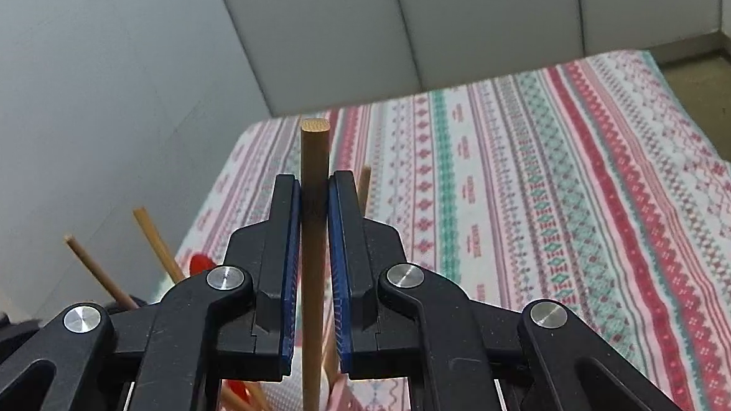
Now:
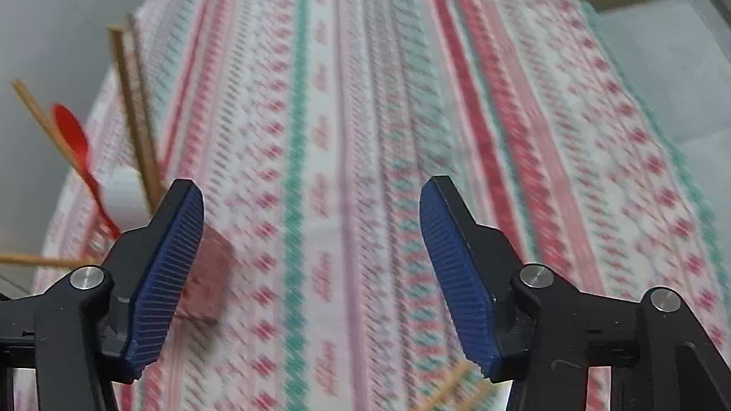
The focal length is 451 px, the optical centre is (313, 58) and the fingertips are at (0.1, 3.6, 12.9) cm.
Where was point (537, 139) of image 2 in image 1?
[708, 309]
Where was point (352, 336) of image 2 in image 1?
out of view
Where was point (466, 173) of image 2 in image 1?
[642, 348]
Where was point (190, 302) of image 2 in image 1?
out of view
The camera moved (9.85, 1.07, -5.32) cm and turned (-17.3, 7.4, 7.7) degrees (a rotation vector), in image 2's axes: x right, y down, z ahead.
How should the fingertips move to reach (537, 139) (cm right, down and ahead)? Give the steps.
Same point in image 1: (708, 309)
Lens distortion: too large to triangulate
Depth: about 32.2 cm
Right of the camera: about 17.7 cm
Down from the camera: about 6.4 cm
From the fingertips = (right, down, depth) - fingertips = (17.7, 6.4, 32.2) - (0.1, 3.6, 12.9) = (17.6, 2.8, 19.3) cm
Is that point where the fingertips would close? no
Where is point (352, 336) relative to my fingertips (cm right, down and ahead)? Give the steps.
Same point in image 1: out of view, so can't triangulate
Depth: about 26.9 cm
Right of the camera: about 2.7 cm
Down from the camera: about 19.2 cm
From the fingertips = (right, down, depth) - fingertips = (2.7, 19.2, 26.9) - (0.1, 3.6, 12.9) = (2.6, 15.6, 14.0) cm
Is that point where the fingertips would close? no
